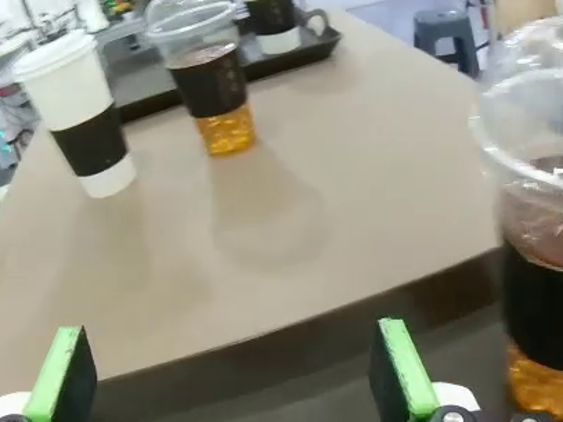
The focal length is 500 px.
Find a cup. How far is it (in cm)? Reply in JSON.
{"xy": [60, 74], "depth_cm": 44.8}
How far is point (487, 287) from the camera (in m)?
0.27
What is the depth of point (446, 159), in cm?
41.2
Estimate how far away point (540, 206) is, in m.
0.14
